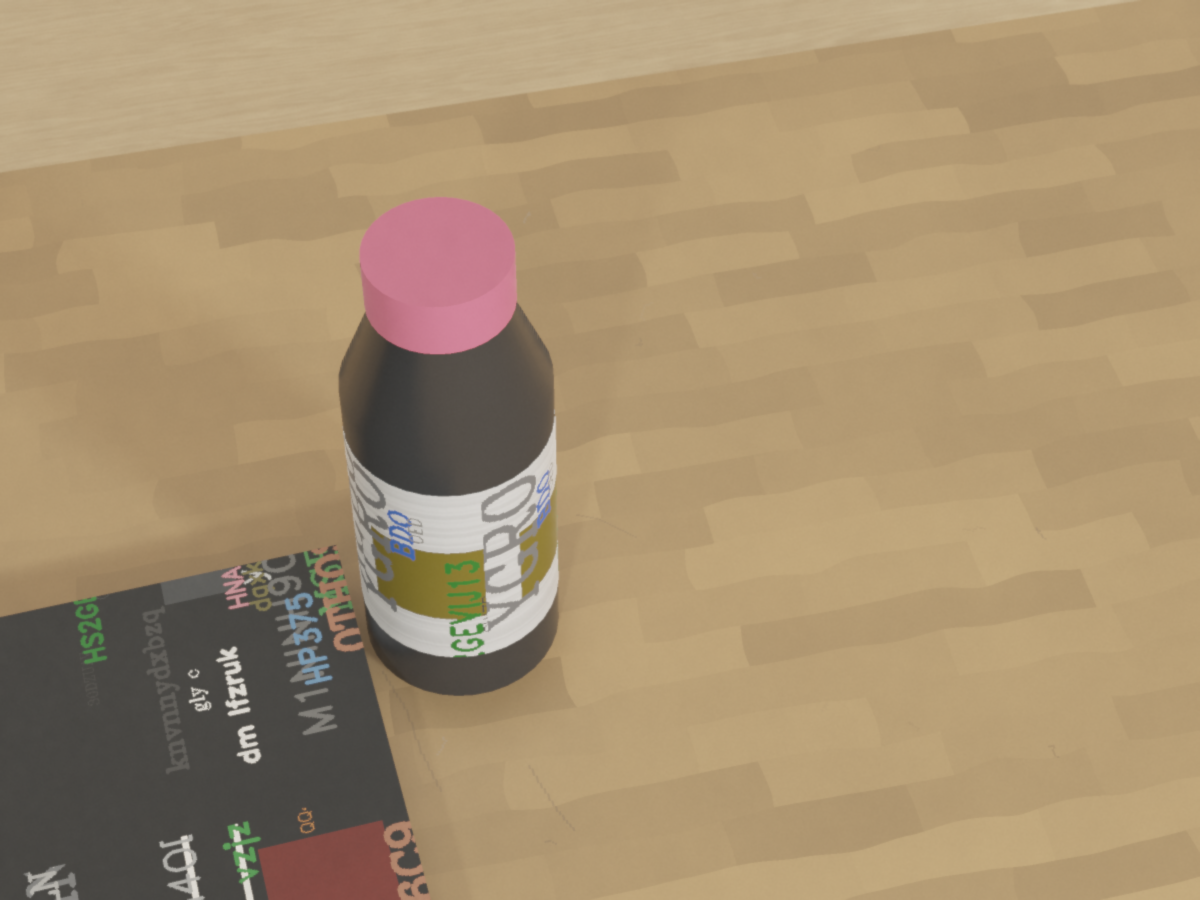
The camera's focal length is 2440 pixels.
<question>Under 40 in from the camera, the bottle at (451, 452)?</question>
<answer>Yes</answer>
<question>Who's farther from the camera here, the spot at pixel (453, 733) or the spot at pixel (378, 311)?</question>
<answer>spot at pixel (453, 733)</answer>
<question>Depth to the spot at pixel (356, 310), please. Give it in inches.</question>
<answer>24.5</answer>
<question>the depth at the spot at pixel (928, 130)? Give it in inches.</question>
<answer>26.2</answer>
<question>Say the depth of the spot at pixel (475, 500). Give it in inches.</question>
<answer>19.4</answer>
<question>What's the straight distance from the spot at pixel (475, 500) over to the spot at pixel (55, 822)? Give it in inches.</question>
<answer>4.5</answer>
